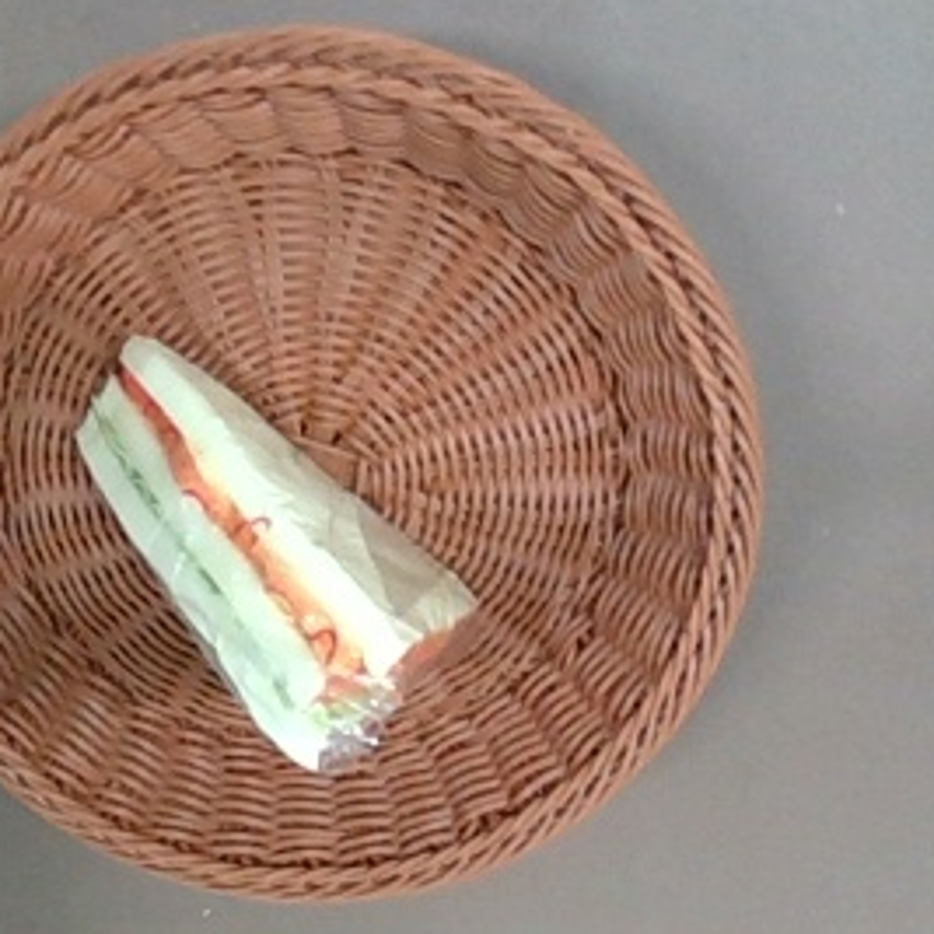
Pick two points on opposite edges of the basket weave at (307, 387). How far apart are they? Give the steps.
True size: about 28.5 cm
Edge pixels: (307, 29), (307, 897)
Apparent size = 897 - 29 = 868 px
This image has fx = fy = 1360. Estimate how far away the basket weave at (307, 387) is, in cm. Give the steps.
Distance = focal length * true size / apparent size = 1360 * 28.5 / 868 = 44.7 cm
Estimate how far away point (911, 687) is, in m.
0.511
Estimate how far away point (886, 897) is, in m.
0.542
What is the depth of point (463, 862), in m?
0.471
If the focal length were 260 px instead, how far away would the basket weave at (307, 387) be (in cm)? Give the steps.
Distance = focal length * true size / apparent size = 260 * 28.5 / 868 = 8.5 cm
